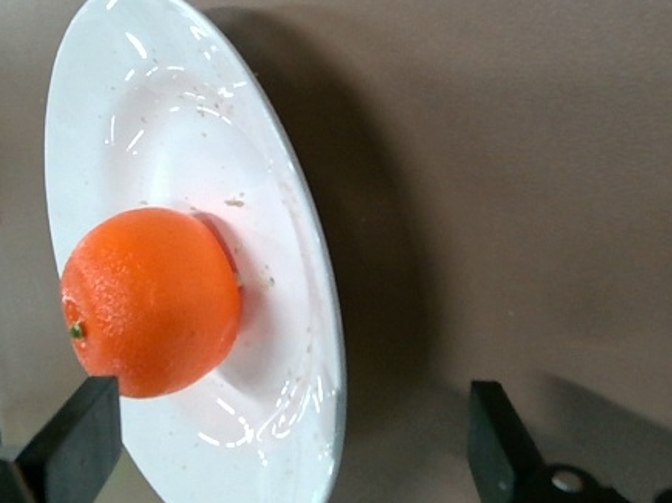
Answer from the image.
[request] Which direction, left or right, would you tug the plate located at (161, 119) to get it nearer the middle of the image?
[reply] Right.
[request] Pushing it toward the image centre, which direction does the orange located at (152, 304) go: right or left?
[reply] Right.
[request] If this photo were printed mirror-reversed across a two-page spread, which page would the orange located at (152, 304) be on, right or left?
[reply] Right.
